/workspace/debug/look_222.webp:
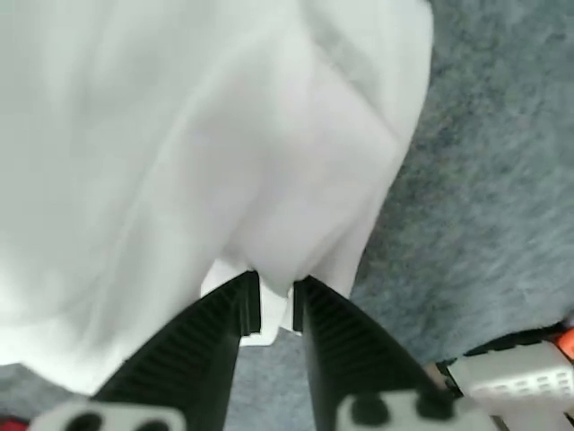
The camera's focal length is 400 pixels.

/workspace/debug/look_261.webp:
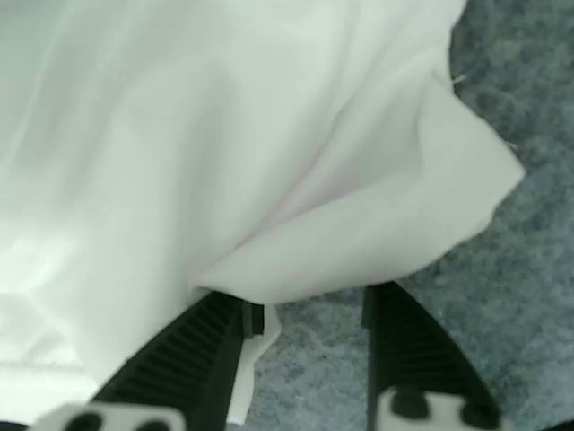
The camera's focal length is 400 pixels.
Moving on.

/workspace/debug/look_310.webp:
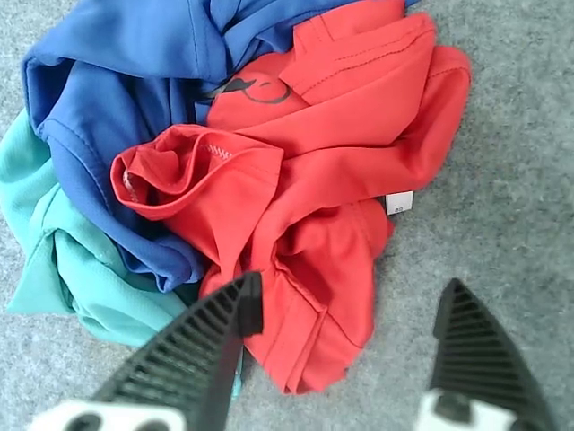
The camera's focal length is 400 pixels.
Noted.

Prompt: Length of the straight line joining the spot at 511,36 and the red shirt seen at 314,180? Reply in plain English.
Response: Roughly 0.156 m.

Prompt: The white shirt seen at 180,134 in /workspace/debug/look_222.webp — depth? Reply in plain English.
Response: Approximately 0.118 m.

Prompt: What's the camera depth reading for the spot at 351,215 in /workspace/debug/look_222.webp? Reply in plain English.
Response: It's 0.146 m away.

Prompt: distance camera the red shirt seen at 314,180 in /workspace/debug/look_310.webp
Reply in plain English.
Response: 0.196 m, roughly.

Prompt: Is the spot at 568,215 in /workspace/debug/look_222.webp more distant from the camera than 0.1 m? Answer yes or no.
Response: yes

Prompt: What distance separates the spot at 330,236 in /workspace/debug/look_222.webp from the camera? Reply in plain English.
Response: 0.148 m from the camera.

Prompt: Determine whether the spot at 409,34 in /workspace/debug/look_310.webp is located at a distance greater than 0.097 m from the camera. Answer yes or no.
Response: yes

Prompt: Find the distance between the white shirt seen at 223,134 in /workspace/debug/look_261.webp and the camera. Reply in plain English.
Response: About 0.141 m.

